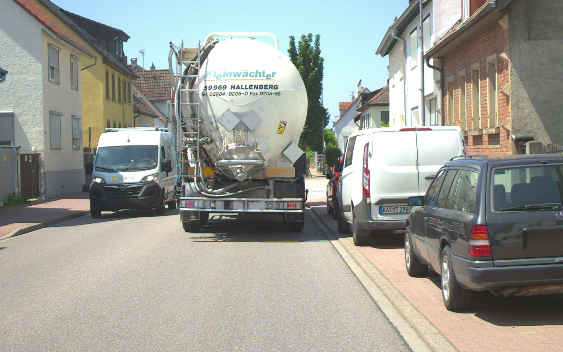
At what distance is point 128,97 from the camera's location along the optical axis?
59067 mm

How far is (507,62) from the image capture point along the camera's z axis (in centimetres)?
2252

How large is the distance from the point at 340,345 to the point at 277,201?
32.3 ft

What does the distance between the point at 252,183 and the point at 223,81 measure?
1.92 m

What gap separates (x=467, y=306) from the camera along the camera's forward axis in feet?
30.8

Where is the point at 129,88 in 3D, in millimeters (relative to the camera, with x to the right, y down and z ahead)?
(-9017, -5000, 60235)

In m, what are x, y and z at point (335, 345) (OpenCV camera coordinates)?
(0.46, 1.40, 8.22)

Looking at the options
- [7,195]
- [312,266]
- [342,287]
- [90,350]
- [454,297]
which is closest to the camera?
[90,350]

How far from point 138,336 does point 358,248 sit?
8557 mm

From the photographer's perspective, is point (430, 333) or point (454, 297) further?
point (454, 297)

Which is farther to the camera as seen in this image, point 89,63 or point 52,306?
point 89,63

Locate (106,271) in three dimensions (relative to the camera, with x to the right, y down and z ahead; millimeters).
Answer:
(-2339, 1331, 13550)

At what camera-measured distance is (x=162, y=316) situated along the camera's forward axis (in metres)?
9.71

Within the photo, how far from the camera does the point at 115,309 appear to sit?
1015 centimetres

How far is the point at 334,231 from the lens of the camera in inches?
820

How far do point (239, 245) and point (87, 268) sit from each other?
3.92 meters

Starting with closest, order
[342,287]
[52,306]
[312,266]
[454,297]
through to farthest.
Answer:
[454,297], [52,306], [342,287], [312,266]

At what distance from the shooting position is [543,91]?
69.1ft

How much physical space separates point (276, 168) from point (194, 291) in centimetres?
726

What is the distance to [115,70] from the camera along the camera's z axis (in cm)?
5447

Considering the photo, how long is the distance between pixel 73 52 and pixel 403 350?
3780 cm

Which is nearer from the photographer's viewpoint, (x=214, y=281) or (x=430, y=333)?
(x=430, y=333)

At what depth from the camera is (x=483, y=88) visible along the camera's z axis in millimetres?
25751
